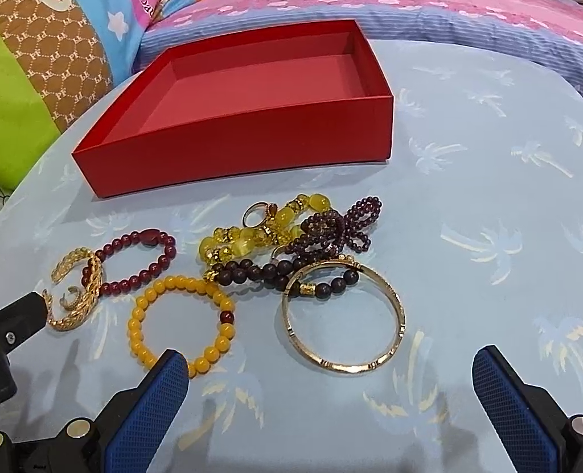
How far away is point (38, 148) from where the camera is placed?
374 millimetres

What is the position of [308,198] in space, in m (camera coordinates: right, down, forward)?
(0.011, -0.024, 0.220)

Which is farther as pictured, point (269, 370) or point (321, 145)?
point (321, 145)

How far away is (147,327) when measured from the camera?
0.182 m

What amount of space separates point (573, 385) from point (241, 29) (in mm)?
604

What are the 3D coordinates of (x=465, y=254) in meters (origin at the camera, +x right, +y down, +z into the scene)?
(0.096, 0.009, 0.179)

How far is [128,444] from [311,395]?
92 mm

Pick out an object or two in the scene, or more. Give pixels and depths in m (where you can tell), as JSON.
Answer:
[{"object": "dark red bead bracelet", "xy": [163, 260]}, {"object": "empty red box", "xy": [237, 146], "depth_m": 0.233}, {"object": "orange bead bracelet", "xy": [135, 328]}, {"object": "plain gold bangle", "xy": [389, 351]}, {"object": "gold open bangle", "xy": [73, 316]}]

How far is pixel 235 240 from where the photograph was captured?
0.686ft

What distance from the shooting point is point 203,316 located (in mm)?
181

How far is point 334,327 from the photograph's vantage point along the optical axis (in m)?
0.165

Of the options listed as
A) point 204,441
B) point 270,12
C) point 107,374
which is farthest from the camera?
point 270,12

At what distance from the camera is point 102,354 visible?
6.83 inches

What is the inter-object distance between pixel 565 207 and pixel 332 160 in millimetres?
168

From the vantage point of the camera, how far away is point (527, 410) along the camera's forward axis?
65 millimetres

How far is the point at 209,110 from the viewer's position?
338 millimetres

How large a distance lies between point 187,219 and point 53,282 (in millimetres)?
117

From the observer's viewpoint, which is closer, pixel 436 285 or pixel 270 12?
pixel 436 285
